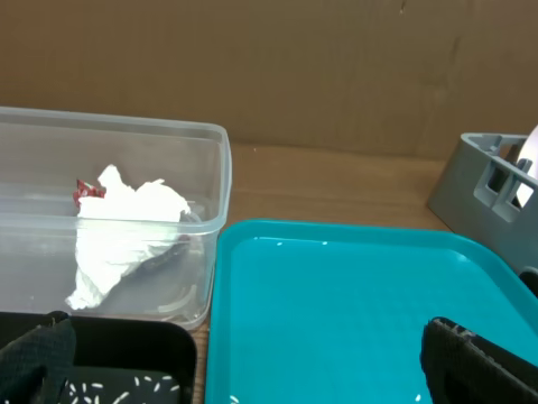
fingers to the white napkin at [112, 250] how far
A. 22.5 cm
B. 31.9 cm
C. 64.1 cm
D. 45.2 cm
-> A.
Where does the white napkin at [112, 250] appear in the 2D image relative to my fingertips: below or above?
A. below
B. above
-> B.
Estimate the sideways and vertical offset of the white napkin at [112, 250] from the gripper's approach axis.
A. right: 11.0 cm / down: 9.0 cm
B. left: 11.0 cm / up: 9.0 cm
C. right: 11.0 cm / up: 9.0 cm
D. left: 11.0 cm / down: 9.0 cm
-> D.
